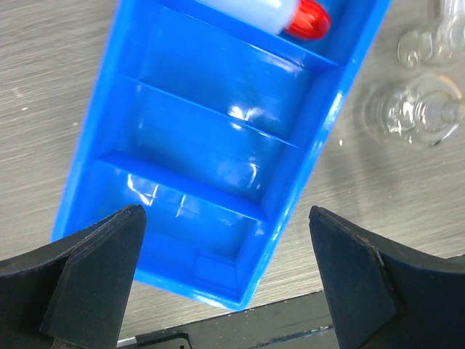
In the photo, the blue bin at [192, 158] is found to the left of the gripper.
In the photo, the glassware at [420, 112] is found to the right of the gripper.
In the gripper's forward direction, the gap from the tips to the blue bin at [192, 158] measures 15cm.
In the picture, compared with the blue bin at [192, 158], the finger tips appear lower.
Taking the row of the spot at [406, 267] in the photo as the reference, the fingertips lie above it.
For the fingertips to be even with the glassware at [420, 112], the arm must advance 14cm.
